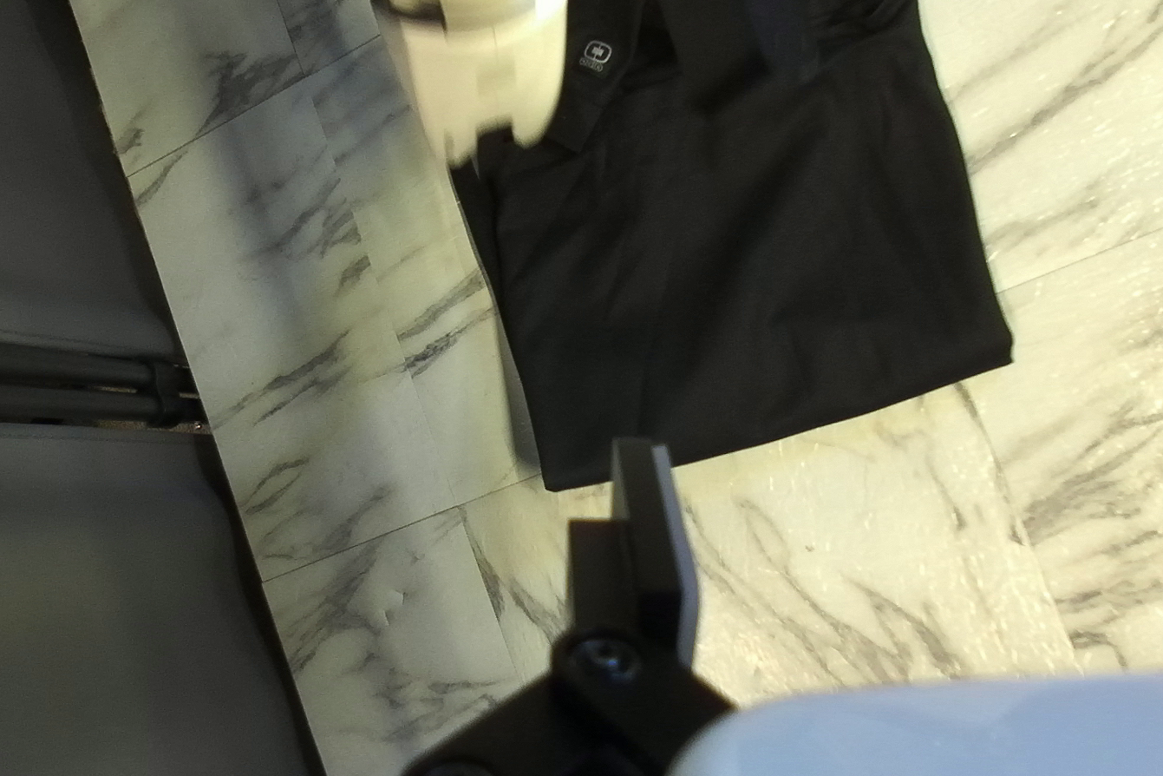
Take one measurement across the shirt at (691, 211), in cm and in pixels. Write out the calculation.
Physical size ≈ 27.7 cm
Endpoints: (486, 273), (956, 133)
Size in the image = √((956 - 486)² + (273 - 133)²) = 490 px
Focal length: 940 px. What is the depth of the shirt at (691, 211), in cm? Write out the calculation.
Distance = focal length × physical size / size in the image = 940 × 27.7 / 490 = 53.1 cm
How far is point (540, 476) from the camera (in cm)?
56.2
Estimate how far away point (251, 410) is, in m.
0.652
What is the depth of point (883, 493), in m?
0.531
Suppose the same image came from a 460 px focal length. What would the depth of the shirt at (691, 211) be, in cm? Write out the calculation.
Distance = focal length × physical size / size in the image = 460 × 27.7 / 490 = 26.0 cm
